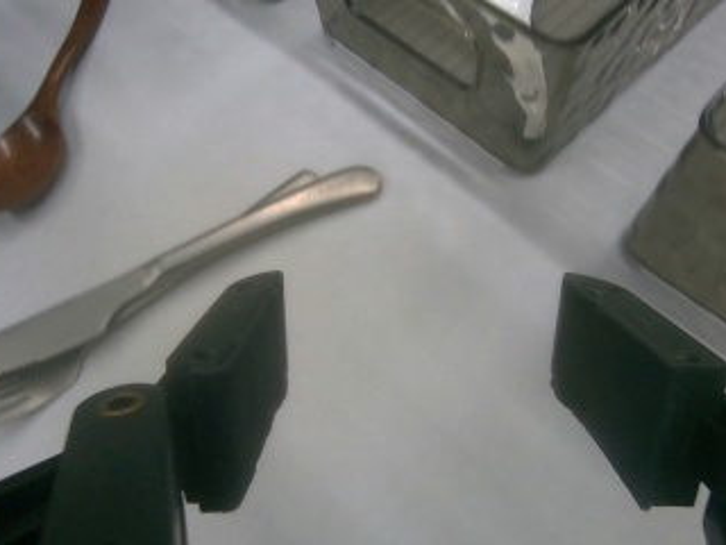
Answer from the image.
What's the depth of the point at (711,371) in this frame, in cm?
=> 6.6
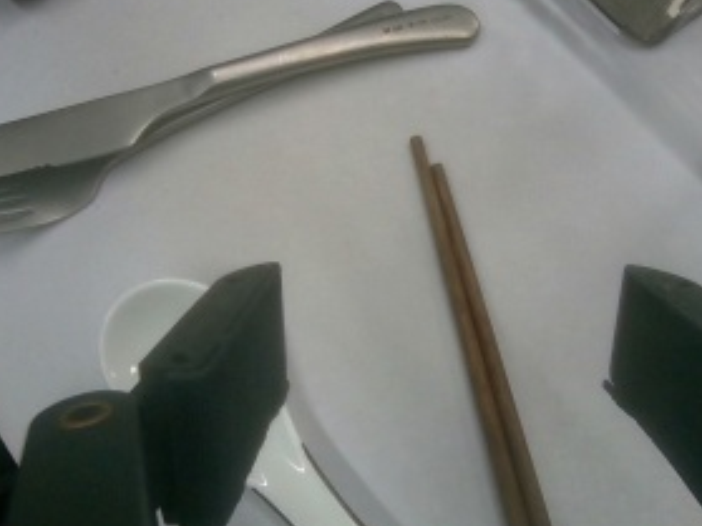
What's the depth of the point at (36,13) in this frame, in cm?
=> 23.0
